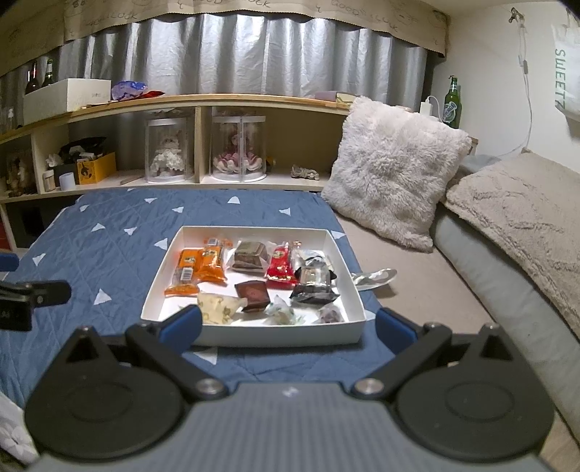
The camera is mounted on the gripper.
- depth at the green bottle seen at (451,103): 91.5 cm
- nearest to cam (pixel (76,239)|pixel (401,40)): Pixel (76,239)
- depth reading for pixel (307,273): 47.9 cm
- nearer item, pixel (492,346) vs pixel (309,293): Pixel (492,346)
